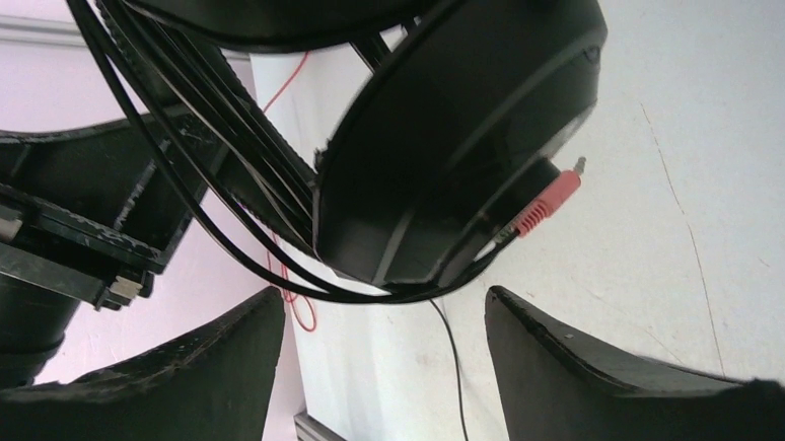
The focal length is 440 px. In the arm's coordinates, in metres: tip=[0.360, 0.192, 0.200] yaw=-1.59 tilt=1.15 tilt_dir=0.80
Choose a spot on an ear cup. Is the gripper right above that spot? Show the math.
Ear cup: at (475, 100)
Spot straight below the gripper: (670, 235)
Offset right in the image ≈ 0.061 m (as if seen from straight overhead; perspective puts the point's pixel left of the landing spot)
Offset up in the image ≈ 0.057 m
Image right, in the arm's axes = (cos(yaw), sin(yaw)) = (cos(-1.59), sin(-1.59)) = (-0.019, -1.000)
Image up, in the arm's axes = (-sin(yaw), cos(yaw)) = (1.000, -0.019)
Move = offset right × image right + offset up × image up = 0.061 × (-0.019, -1.000) + 0.057 × (1.000, -0.019) = (0.056, -0.062) m
Target = tip + move = (0.360, 0.192) + (0.056, -0.062) = (0.416, 0.130) m
Distance to move = √(0.056² + (-0.062)²) = 0.084 m
Lined up (within 0.02 m)? 0.084 ≥ 0.02, so no
